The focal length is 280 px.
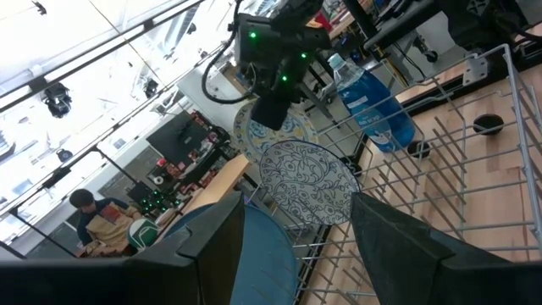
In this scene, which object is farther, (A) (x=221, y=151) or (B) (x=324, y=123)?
(B) (x=324, y=123)

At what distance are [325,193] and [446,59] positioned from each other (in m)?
2.915

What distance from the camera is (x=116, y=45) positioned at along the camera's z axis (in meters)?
2.748

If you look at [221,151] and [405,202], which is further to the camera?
[221,151]

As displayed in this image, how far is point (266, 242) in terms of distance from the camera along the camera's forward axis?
0.540m

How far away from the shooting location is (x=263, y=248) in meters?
0.532

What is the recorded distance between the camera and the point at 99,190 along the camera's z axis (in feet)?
10.242

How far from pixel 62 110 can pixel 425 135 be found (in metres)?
4.307

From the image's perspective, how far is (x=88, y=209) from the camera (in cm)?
286.2

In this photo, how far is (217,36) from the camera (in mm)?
4773

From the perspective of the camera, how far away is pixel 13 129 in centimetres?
329.3

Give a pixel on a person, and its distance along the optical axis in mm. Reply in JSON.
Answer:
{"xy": [89, 215], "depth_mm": 2880}

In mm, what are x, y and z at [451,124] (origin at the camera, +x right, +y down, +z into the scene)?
(387, -67, 591)

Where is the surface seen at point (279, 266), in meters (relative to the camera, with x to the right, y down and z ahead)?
(0.010, 0.209, 0.514)

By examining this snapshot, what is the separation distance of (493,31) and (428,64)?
8.809 feet

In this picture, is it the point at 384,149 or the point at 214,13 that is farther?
the point at 214,13

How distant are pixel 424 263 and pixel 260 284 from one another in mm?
482

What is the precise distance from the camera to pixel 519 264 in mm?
42
